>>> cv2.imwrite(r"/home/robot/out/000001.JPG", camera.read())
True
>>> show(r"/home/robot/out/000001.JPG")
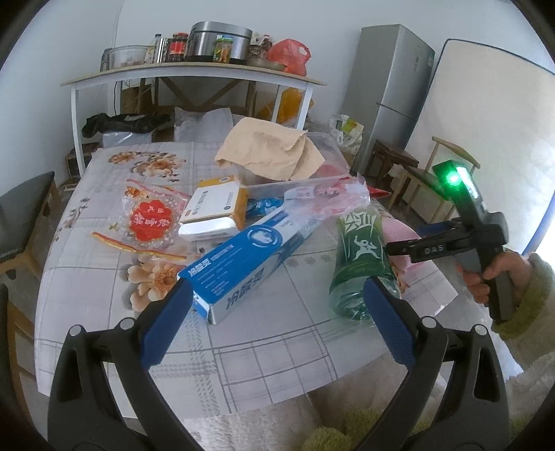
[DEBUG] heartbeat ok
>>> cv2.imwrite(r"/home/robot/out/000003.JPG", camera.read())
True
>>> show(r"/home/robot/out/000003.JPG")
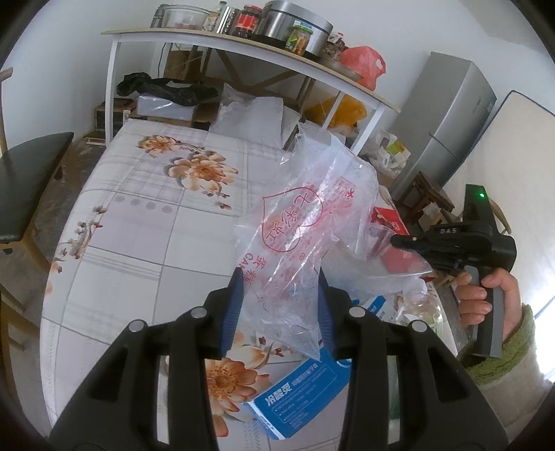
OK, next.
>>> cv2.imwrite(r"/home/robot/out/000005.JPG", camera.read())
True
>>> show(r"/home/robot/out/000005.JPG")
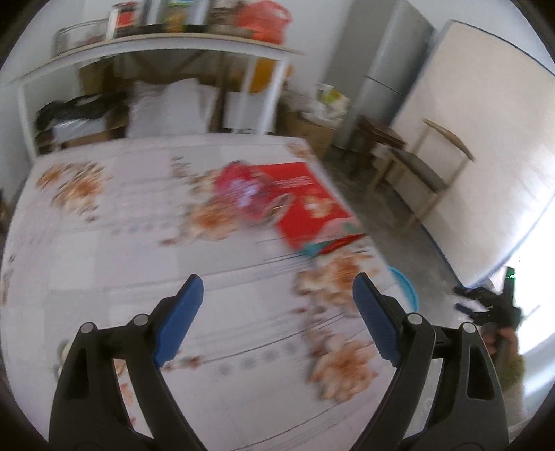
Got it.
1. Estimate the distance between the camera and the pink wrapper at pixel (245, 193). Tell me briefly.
26.4 centimetres.
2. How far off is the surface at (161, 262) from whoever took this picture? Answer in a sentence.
The camera is 22.0 centimetres from the surface at (161, 262).
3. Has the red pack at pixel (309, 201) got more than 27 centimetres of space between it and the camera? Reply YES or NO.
YES
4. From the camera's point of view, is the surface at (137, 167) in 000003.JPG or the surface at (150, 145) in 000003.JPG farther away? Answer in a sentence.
The surface at (150, 145) in 000003.JPG is further.
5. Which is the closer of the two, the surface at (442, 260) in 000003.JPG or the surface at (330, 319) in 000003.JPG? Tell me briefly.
the surface at (330, 319) in 000003.JPG
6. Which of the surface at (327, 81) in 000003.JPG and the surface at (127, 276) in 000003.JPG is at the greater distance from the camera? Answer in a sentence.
I think the surface at (327, 81) in 000003.JPG.
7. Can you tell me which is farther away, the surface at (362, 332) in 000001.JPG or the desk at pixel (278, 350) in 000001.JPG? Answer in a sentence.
The surface at (362, 332) in 000001.JPG, it's more distant.
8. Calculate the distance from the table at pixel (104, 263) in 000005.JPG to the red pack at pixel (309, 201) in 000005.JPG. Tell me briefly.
32.5 centimetres or so.
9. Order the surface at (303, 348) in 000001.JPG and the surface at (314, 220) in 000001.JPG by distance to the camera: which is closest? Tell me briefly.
Going with the surface at (303, 348) in 000001.JPG.
